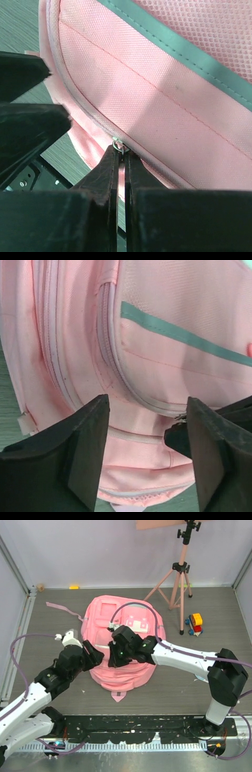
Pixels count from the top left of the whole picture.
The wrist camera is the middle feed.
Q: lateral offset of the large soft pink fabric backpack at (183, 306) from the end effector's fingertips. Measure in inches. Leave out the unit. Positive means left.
-1.2
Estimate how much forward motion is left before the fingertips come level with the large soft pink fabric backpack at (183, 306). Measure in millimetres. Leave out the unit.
89
